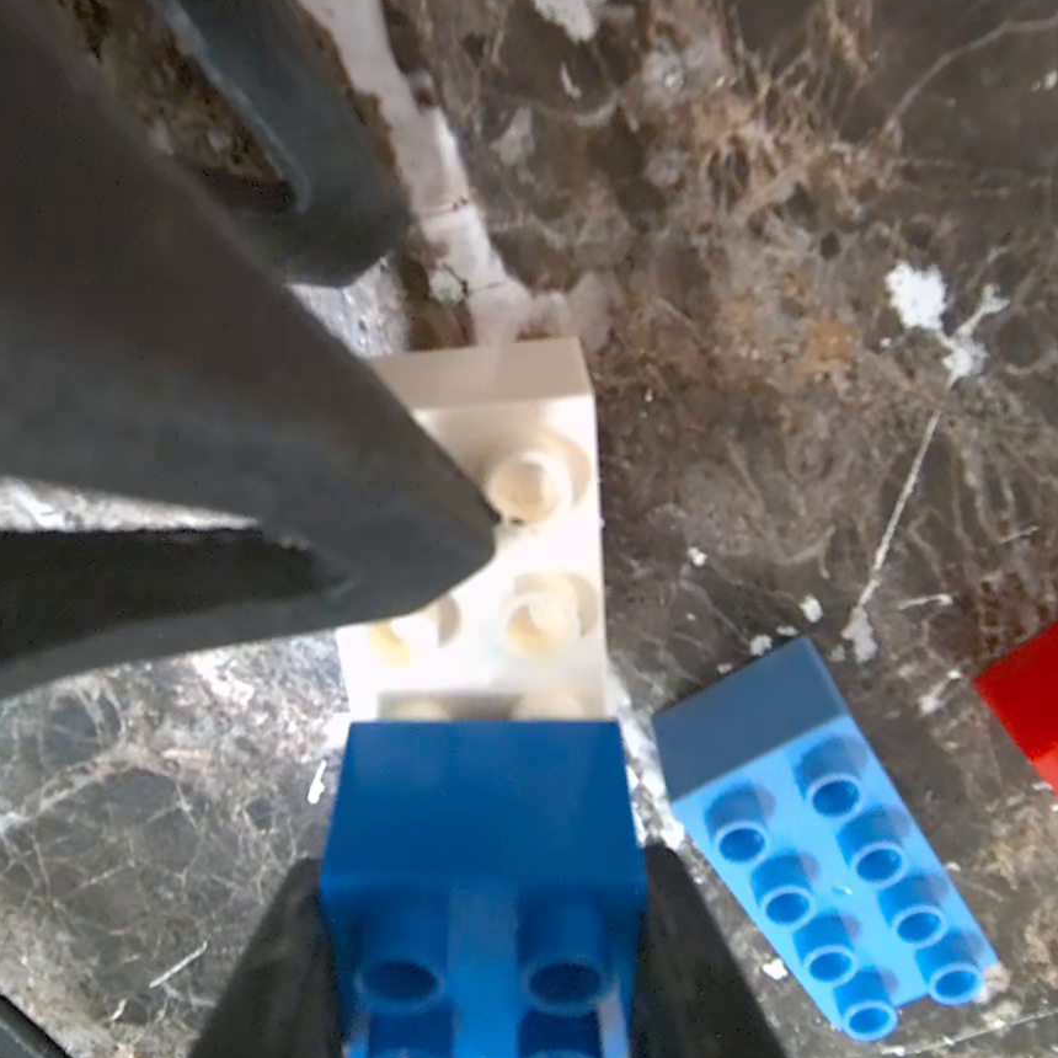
Prompt: Should the blue brick at (787,803) go left or right if it is to be horizontally centred in this photo?
Response: Left.

Prompt: Is the blue brick at (787,803) less than 2 centimeters wide from edge to edge? (Y/N)
Response: N.

